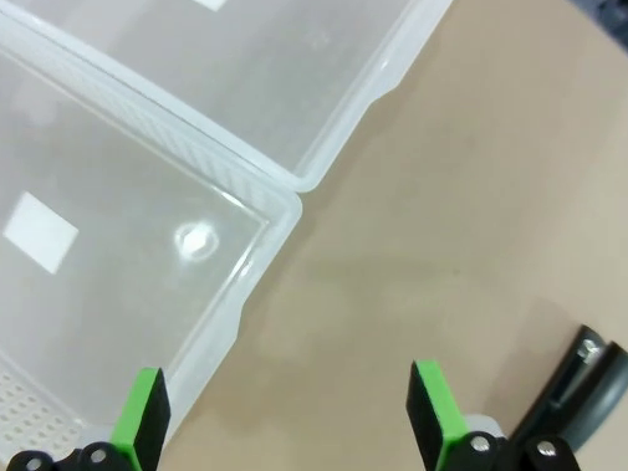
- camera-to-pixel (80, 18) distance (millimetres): 269
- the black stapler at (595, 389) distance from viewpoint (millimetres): 241
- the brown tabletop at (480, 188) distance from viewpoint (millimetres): 289
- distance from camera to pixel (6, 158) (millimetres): 261
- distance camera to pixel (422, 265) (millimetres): 284
